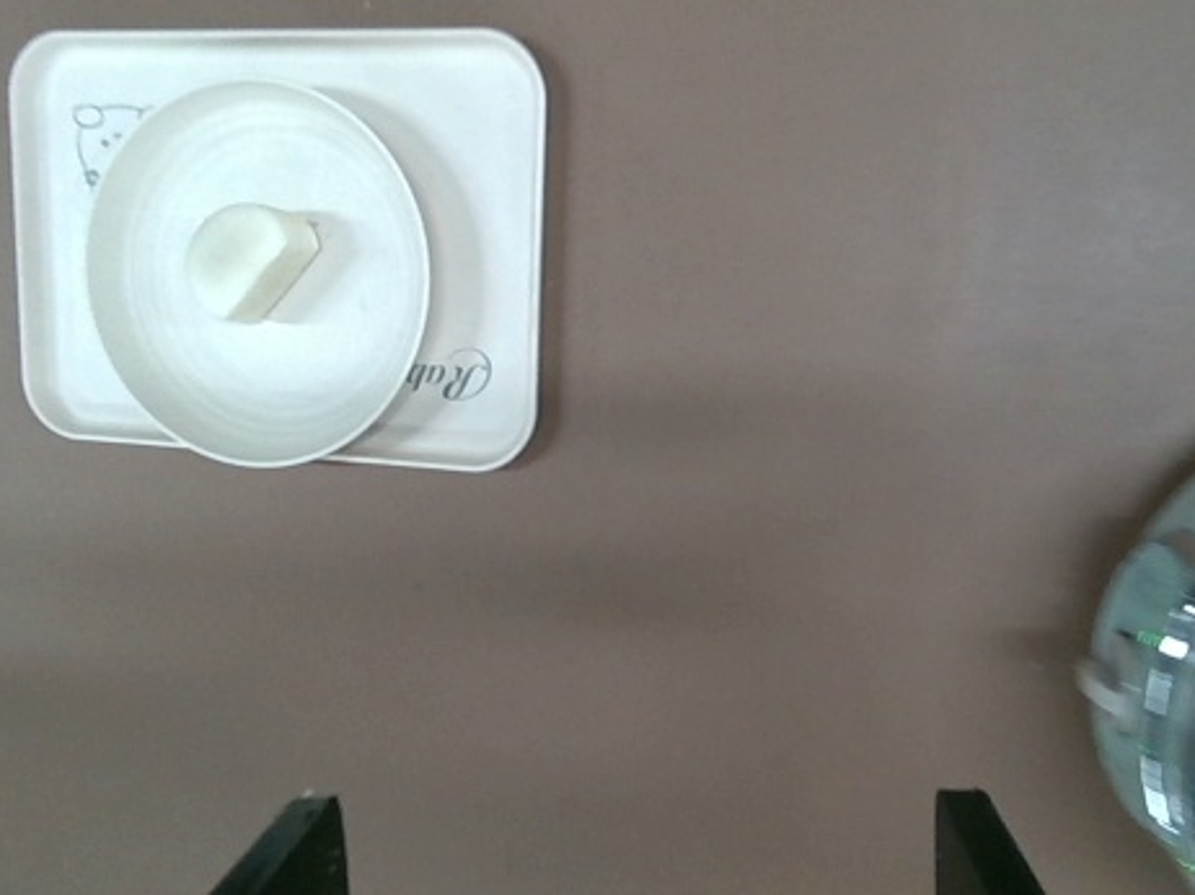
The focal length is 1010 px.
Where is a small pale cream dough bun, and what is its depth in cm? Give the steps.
Location: (249, 249)
Endpoints: (203, 307), (282, 212)
Span in the image = √((282 − 203)² + (307 − 212)²) = 124 px
Actual span ≈ 6.2 cm
Depth = focal length × actual span ÷ span in the image = 1010 × 6.2 ÷ 124 = 50.5 cm
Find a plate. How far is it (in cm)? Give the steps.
Location: (272, 391)
Endpoints: (257, 84), (257, 466)
Span in the image = 466 − 84 = 382 px
Actual span ≈ 20.2 cm
Depth = focal length × actual span ÷ span in the image = 1010 × 20.2 ÷ 382 = 53.4 cm
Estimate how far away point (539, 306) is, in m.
0.509
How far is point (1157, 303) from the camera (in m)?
0.454
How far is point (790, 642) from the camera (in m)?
0.508
